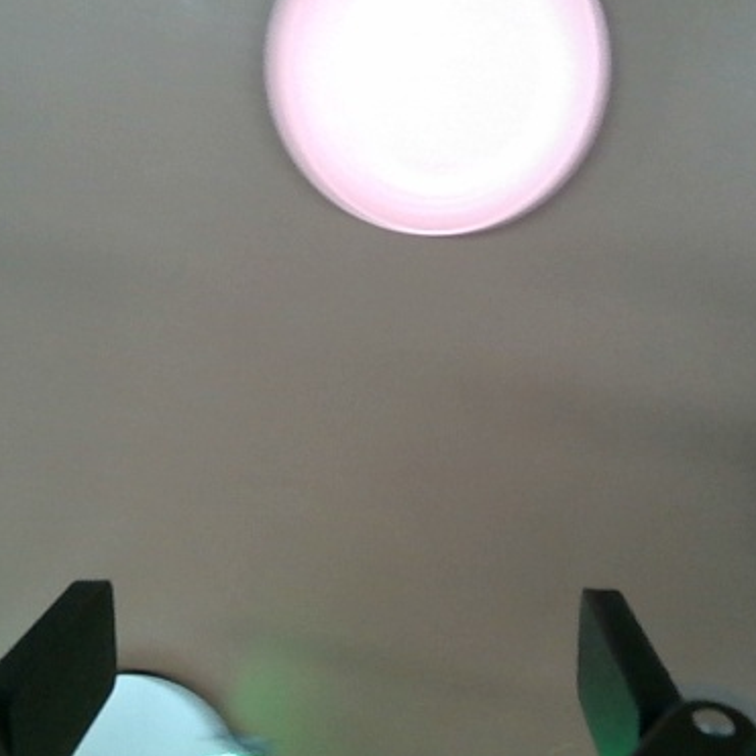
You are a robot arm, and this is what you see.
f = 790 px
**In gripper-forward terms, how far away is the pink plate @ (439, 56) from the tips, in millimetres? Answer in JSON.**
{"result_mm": 336}

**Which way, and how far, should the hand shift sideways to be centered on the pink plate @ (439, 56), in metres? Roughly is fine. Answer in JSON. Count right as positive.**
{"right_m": 0.04}

